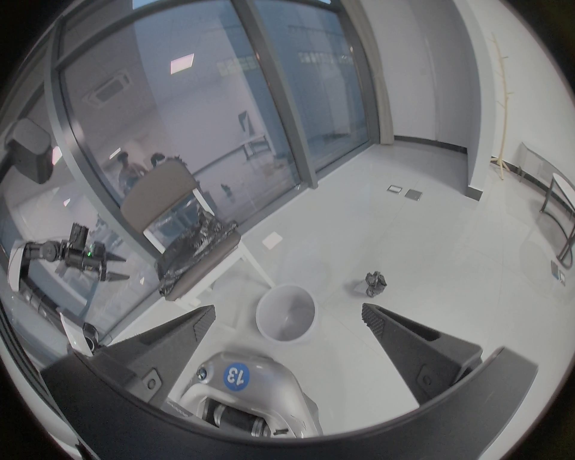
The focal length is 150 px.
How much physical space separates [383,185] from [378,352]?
1.279 m

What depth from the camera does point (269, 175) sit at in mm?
1368

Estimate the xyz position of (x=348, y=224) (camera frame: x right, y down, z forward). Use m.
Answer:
(0.428, -0.041, 1.037)

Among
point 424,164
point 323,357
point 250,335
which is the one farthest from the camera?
point 424,164

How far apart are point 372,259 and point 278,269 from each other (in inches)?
21.78

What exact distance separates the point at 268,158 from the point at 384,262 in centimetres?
119.9

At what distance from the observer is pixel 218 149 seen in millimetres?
1031

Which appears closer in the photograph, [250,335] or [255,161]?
[250,335]

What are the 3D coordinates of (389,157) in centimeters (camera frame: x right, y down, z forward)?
(126.6, -90.2, 159.1)

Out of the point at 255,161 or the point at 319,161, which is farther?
the point at 319,161

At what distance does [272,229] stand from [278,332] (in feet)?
2.656

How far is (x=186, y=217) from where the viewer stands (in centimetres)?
107.2

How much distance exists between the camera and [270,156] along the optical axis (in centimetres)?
130.0

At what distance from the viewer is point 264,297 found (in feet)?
1.871

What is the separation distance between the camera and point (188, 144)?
893 millimetres

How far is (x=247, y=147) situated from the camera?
1155mm

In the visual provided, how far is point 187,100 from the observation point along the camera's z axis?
29.60 inches

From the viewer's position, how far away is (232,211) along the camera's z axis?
1.292 metres

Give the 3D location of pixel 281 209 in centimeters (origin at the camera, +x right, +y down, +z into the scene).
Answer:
(-5.4, -19.4, 143.8)

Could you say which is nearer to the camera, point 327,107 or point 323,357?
point 323,357

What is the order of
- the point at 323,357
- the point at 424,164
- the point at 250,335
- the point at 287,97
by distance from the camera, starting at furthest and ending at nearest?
the point at 424,164 > the point at 287,97 > the point at 250,335 > the point at 323,357

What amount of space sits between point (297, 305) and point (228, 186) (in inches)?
40.02

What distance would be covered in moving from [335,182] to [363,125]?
1.249 metres
